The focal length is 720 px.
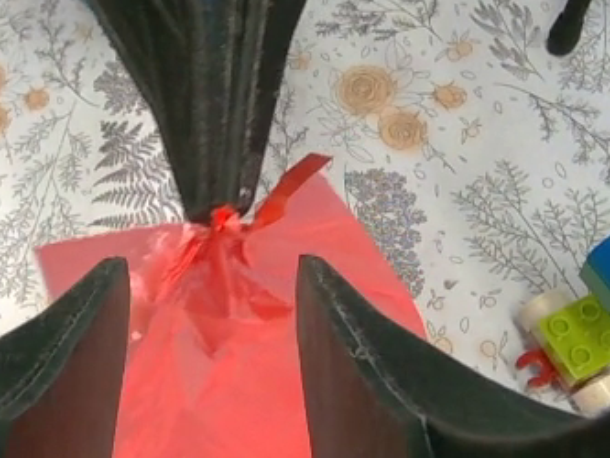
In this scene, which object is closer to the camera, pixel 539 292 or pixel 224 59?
pixel 224 59

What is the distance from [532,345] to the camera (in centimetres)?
41.2

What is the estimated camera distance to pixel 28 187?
50.0 cm

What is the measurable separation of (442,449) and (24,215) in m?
0.481

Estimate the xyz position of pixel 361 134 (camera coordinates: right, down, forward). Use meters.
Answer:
(0.036, -0.062, 0.477)

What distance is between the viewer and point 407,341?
0.336 feet

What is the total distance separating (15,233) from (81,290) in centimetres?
40.1

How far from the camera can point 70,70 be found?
536mm

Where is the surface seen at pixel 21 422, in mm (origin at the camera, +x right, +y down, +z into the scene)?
(-28, 19, 68)

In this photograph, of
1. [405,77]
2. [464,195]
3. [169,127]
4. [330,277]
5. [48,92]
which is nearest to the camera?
[330,277]

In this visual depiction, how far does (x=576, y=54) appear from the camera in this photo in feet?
1.563

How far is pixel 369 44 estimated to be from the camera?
503mm

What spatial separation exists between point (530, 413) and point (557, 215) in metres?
0.379

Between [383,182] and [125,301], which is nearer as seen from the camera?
[125,301]

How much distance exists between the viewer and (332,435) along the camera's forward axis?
0.106 meters

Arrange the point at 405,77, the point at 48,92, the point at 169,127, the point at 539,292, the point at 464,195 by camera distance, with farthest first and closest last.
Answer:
the point at 48,92, the point at 405,77, the point at 464,195, the point at 539,292, the point at 169,127

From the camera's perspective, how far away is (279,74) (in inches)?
5.81

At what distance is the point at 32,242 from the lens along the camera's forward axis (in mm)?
482

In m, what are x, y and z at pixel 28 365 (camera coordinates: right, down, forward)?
(-0.034, 0.017, 0.087)

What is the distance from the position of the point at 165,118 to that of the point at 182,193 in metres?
0.019

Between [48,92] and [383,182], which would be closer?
[383,182]

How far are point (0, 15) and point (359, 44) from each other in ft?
1.004

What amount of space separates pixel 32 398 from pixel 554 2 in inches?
19.38
